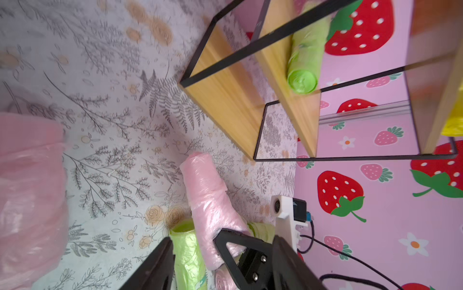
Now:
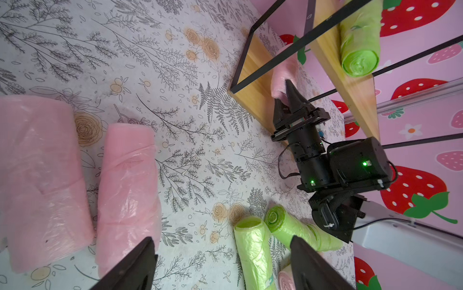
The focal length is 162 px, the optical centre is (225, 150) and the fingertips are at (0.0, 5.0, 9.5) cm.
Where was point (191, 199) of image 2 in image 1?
[119, 203]
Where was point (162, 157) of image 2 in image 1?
[79, 155]
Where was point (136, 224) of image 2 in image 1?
[18, 244]
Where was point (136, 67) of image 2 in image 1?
[46, 36]
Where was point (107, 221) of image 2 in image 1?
out of view
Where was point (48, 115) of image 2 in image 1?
out of view
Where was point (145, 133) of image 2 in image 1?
[47, 128]
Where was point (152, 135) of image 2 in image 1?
[63, 129]
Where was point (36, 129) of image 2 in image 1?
out of view
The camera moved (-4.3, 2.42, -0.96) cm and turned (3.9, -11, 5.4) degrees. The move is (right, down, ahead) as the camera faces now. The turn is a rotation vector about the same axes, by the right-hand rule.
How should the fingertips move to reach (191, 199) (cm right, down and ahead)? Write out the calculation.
In image 1: (119, 203)
Lens distortion: small
Corrected for the turn = (119, 203) rotated by (-3.9, 11, -5.4) degrees = (162, 218)
Shift in x = 162 − 191 = -29 px
Pixels from centre = 162 − 225 = -63 px
Depth = (focal length × move right − pixels from centre × move ahead) ÷ shift = (162 × (-4.3) − (-63) × (-0.96)) ÷ (-29) = (-696.6 − 60.48) ÷ (-29) = -757.08 ÷ (-29) = 26.1 cm
Right of the camera ≈ -5.5 cm
Down from the camera ≈ 7.4 cm
Offset = (right, down, depth) − fingertips = (-5.5, 7.4, 26.1) − (0.0, 5.0, 9.5) = (-5.5, 2.4, 16.6) cm
If I closed now, would that point be between the fingertips? no
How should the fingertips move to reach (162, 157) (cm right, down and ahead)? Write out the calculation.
In image 1: (79, 155)
Lens distortion: small
Corrected for the turn = (79, 155) rotated by (-3.9, 11, -5.4) degrees = (128, 175)
Shift in x = 128 − 162 = -34 px
Pixels from centre = 128 − 225 = -97 px
Depth = (focal length × move right − pixels from centre × move ahead) ÷ shift = (162 × (-4.3) − (-97) × (-0.96)) ÷ (-34) = (-696.6 − 93.12) ÷ (-34) = -789.72 ÷ (-34) = 23.2 cm
Right of the camera = (x − centre x) × depth ÷ focal length = (162 − 225) × 23.2 ÷ 162 = -9.0 cm
Down from the camera = (y − centre y) × depth ÷ focal length = (157 − 150) × 23.2 ÷ 162 = 1.0 cm
Offset = (right, down, depth) − fingertips = (-9.0, 1.0, 23.2) − (0.0, 5.0, 9.5) = (-9.0, -4.0, 13.7) cm
If I closed now, would that point be between the fingertips? no
